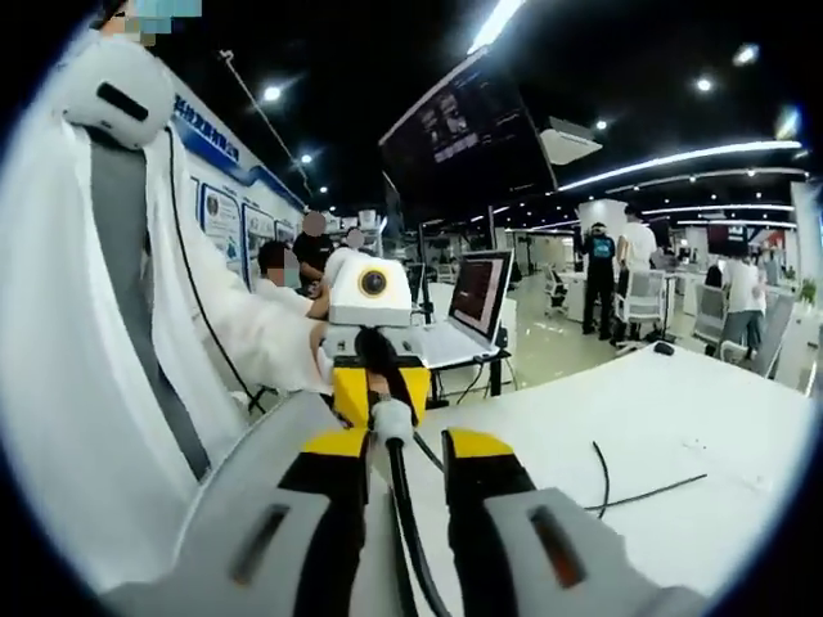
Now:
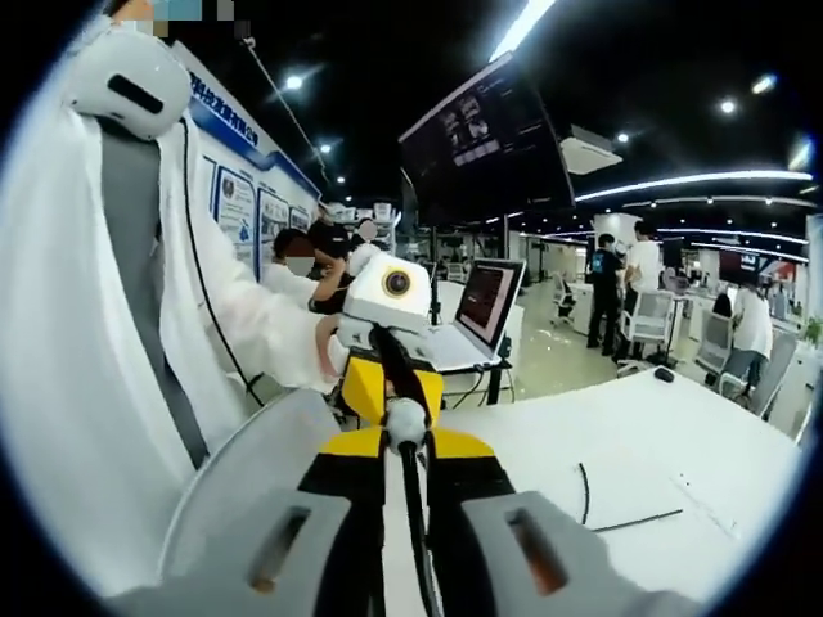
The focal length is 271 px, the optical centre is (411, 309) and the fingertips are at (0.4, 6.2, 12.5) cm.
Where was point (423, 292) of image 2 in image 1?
[401, 288]
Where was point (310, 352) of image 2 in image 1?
[307, 356]
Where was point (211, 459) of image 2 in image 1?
[215, 469]
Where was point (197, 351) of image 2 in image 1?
[194, 363]
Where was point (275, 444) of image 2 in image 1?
[279, 450]
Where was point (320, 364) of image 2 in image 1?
[317, 362]
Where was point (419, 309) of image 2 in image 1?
[401, 305]
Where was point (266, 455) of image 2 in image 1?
[271, 462]
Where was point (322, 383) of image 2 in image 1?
[321, 385]
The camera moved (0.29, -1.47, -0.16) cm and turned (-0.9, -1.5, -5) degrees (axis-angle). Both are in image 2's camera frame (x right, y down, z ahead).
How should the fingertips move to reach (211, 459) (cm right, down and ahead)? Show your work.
Same point in image 1: (215, 469)
Lens distortion: too large to triangulate
Depth by eye ≈ 16.4 cm
Right of the camera ≈ -17.9 cm
Down from the camera ≈ 13.5 cm
Offset = (right, down, depth) - fingertips = (-17.9, 13.5, 16.4) - (0.4, 6.2, 12.5) = (-18.3, 7.3, 3.9) cm
Would closing now pinch that exact spot? no
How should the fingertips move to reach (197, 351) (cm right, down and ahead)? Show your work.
Same point in image 1: (194, 363)
Lens distortion: too large to triangulate
Depth by eye ≈ 21.2 cm
Right of the camera ≈ -22.1 cm
Down from the camera ≈ 4.4 cm
Offset = (right, down, depth) - fingertips = (-22.1, 4.4, 21.2) - (0.4, 6.2, 12.5) = (-22.5, -1.8, 8.7) cm
Would closing now pinch that exact spot? no
